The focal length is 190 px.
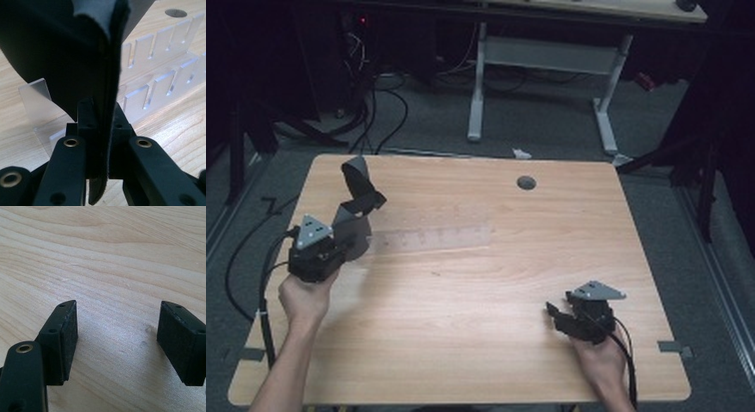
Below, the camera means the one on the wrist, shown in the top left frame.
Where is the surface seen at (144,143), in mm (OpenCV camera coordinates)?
(16, 16, 78)

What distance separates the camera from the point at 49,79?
17.3 cm

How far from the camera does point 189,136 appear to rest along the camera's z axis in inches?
9.02

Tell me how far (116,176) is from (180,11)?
0.494 m

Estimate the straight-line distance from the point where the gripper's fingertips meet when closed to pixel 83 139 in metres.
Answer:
0.040

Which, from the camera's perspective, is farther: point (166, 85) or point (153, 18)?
point (153, 18)

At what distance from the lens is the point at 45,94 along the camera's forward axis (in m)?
0.184

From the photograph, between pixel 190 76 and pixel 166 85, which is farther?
pixel 190 76

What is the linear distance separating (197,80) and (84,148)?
0.247 metres

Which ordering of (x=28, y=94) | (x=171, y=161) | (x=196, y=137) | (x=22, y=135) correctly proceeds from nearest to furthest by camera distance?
(x=171, y=161) → (x=28, y=94) → (x=22, y=135) → (x=196, y=137)

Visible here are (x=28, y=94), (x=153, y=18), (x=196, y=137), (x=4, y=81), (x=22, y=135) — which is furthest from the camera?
(x=153, y=18)

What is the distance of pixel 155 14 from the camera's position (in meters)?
0.451

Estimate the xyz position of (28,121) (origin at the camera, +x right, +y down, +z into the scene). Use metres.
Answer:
(-0.094, 0.023, 0.222)

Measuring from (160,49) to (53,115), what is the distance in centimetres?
18.1

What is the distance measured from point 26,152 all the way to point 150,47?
0.691 feet

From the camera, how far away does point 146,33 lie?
15.40 inches

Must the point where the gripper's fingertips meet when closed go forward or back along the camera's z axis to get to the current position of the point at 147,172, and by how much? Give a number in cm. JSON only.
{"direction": "back", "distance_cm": 5.4}

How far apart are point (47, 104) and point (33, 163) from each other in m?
0.064

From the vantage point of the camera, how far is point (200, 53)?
349 mm

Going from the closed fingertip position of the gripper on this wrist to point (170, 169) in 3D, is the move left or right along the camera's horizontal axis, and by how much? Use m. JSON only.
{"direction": "right", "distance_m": 0.027}

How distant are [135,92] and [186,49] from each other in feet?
0.666

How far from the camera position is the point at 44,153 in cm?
19.6

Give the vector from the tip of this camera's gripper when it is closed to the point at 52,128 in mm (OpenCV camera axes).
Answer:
(-54, 23, 103)

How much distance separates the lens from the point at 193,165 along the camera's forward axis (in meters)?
0.206

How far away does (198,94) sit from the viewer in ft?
0.910

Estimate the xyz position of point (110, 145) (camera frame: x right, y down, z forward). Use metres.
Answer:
(0.003, 0.018, 0.079)

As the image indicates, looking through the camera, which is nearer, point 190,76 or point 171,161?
point 171,161
